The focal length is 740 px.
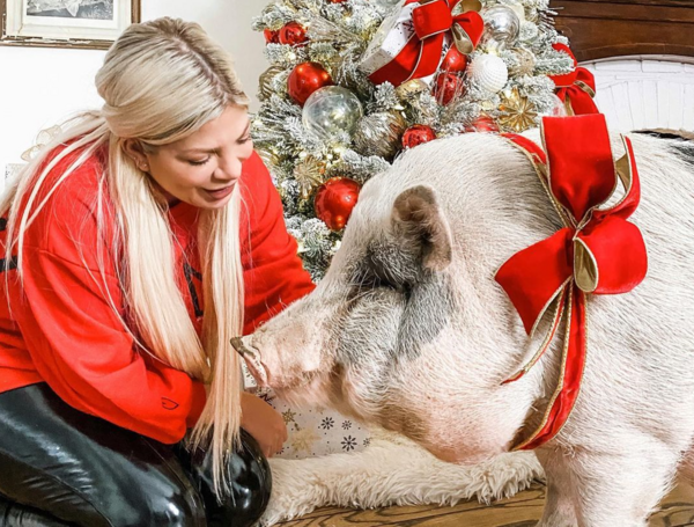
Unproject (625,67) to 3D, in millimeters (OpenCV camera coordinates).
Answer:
(847, -595, 2238)

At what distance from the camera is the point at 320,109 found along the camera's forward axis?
1.48 metres

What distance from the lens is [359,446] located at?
54.0 inches

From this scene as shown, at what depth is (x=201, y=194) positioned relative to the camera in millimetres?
881

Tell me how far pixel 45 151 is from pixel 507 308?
0.62m

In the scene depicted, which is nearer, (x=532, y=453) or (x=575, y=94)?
(x=532, y=453)

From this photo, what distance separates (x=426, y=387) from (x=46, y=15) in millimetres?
1848

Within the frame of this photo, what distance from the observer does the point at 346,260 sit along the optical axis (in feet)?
2.25

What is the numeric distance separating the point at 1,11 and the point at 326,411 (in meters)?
1.48

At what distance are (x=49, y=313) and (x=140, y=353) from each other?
0.50 ft

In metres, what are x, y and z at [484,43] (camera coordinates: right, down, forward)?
(0.28, -0.45, 1.52)

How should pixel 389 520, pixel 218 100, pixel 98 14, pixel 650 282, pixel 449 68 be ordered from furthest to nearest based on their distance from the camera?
1. pixel 98 14
2. pixel 449 68
3. pixel 389 520
4. pixel 218 100
5. pixel 650 282

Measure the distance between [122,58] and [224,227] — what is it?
0.79 ft

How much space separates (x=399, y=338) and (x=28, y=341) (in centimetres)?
50

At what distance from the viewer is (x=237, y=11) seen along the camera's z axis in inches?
83.6

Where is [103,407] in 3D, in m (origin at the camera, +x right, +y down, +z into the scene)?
(-0.29, 0.17, 0.88)

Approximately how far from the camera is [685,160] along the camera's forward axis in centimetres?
68

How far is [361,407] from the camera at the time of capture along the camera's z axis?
2.17ft

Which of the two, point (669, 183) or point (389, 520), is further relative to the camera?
point (389, 520)

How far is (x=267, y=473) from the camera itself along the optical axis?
1.14 metres

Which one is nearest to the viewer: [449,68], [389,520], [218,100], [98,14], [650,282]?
[650,282]

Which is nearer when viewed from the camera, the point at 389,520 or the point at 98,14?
the point at 389,520

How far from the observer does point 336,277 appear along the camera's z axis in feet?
2.26
